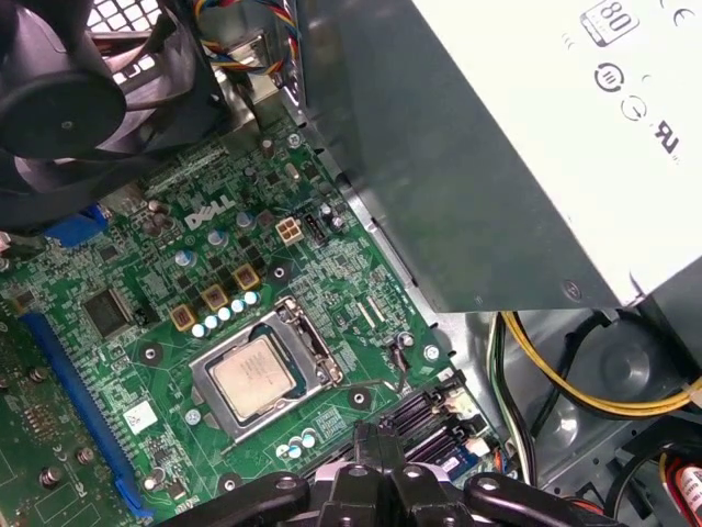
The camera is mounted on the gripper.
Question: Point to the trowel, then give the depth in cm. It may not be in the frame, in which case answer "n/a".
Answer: n/a

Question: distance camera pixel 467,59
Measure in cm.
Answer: 9.0 cm

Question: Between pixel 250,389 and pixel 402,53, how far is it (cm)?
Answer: 16.4 cm

